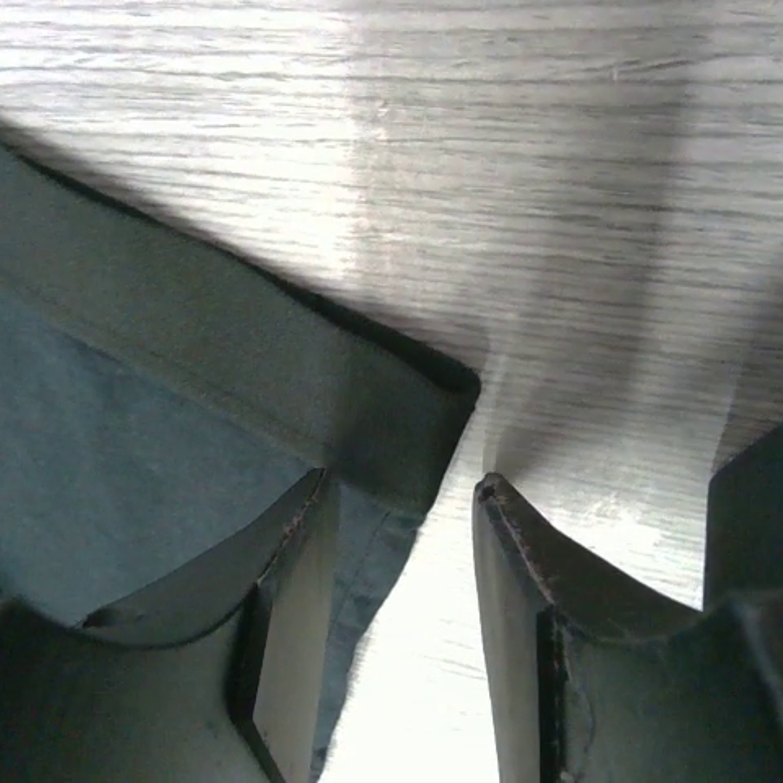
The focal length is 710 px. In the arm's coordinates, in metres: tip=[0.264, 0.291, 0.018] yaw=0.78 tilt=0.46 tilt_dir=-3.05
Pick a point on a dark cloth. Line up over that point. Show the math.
Dark cloth: pixel (41, 392)
Going straight down, the gripper lands at: (407, 474)
Gap right in the image ≈ -0.100 m
Gap up in the image ≈ 0.000 m
Image right, in the arm's axes = (cos(yaw), sin(yaw)) = (cos(0.78), sin(0.78)) = (0.711, 0.703)
Image up, in the arm's axes = (-sin(yaw), cos(yaw)) = (-0.703, 0.711)
Move = gap right · image right + gap up · image up = -0.100 · (0.711, 0.703) + 0.000 · (-0.703, 0.711) = (-0.071, -0.070) m
New position = tip + move = (0.264, 0.291) + (-0.071, -0.070) = (0.193, 0.221) m
Distance to move = √((-0.071)² + (-0.070)²) = 0.100 m
Lined up to begin with (within 0.02 m)? 0.100 ≥ 0.02, so no
